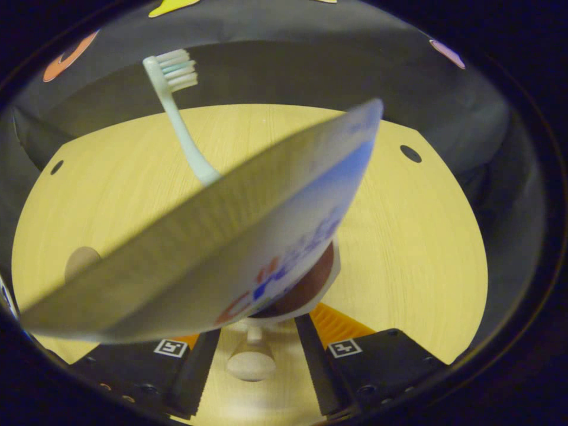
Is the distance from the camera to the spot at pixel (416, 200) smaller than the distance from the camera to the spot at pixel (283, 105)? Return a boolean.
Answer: True
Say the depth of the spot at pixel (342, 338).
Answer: ~8.5 cm
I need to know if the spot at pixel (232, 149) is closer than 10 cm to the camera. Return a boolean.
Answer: False
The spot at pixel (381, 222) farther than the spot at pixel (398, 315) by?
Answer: ~5.9 cm
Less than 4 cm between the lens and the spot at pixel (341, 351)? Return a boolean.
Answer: False
